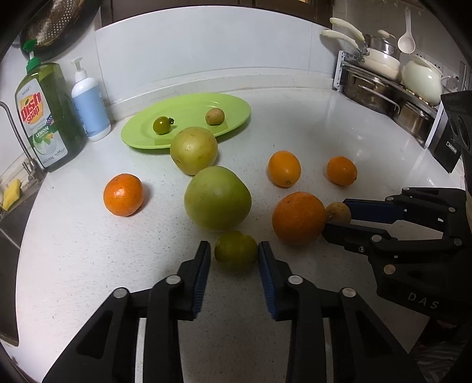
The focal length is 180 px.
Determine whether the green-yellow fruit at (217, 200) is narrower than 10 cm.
yes
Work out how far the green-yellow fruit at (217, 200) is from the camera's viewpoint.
Looks like 11.5 cm.
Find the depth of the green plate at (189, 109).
Roughly 31.3 cm.
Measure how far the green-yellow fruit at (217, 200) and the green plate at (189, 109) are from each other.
Looks like 27.5 cm.
